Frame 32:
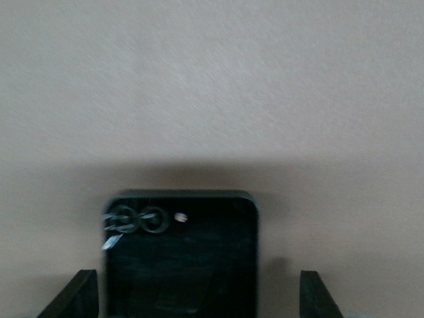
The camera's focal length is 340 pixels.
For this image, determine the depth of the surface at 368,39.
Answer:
Approx. 16.6 cm.
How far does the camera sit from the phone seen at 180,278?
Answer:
Approx. 14.9 cm.
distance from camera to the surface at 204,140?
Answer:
Approx. 16.9 cm.
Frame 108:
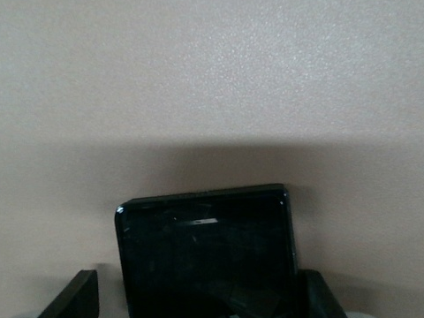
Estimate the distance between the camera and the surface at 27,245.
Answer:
Approx. 16.0 cm.
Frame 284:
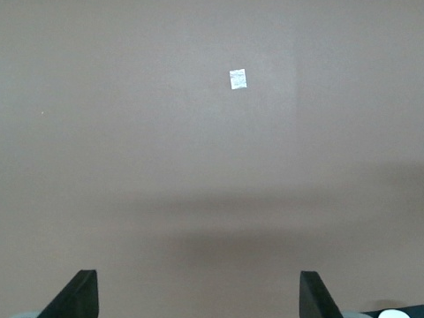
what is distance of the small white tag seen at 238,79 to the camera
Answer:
Approx. 53.8 cm.
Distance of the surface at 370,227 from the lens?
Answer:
Approx. 55.0 cm.
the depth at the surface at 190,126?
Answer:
Approx. 55.2 cm.
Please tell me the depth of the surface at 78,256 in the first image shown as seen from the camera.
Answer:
Approx. 17.4 cm.
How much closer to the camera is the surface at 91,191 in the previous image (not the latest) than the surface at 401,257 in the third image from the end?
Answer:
2.7 cm.
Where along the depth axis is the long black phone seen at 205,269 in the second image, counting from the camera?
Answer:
Approx. 13.3 cm.
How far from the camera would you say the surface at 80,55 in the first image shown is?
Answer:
Approx. 16.3 cm.
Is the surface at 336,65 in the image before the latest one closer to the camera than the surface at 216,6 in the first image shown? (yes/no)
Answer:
Yes.
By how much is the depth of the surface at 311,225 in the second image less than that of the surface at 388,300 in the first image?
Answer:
4.1 cm.
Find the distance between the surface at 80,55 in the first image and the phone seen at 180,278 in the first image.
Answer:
Approx. 11.4 cm.
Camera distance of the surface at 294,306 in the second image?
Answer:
Approx. 13.0 cm.
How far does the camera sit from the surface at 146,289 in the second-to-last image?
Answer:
Approx. 13.8 cm.
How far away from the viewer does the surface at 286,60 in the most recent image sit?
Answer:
Approx. 52.9 cm.
